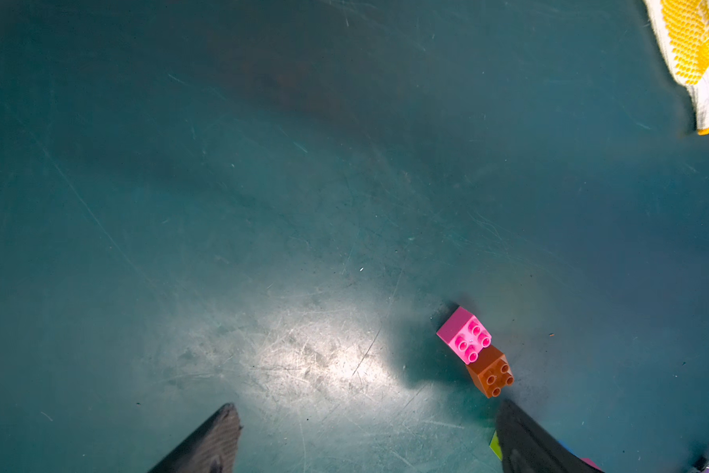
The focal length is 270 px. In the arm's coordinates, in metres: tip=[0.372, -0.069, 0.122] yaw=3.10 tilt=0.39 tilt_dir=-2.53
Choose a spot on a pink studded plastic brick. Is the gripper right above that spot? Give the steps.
Pink studded plastic brick: at (464, 334)
Going straight down, the gripper lands at: (323, 282)
Error right in the image: about 0.112 m
Error up in the image: about -0.050 m
Image right, in the arm's axes = (cos(yaw), sin(yaw)) = (cos(3.10), sin(3.10)) = (-0.999, 0.042)
Image up, in the arm's axes = (-sin(yaw), cos(yaw)) = (-0.042, -0.999)
Move = error right * image right + error up * image up = 0.112 * (-0.999, 0.042) + (-0.050) * (-0.042, -0.999) = (-0.110, 0.055) m
Goal = tip + move = (0.372, -0.069) + (-0.110, 0.055) = (0.262, -0.014) m
Length of the move = sqrt((-0.110)^2 + 0.055^2) = 0.123 m
Lined up (within 0.02 m)? 0.123 >= 0.02, so no
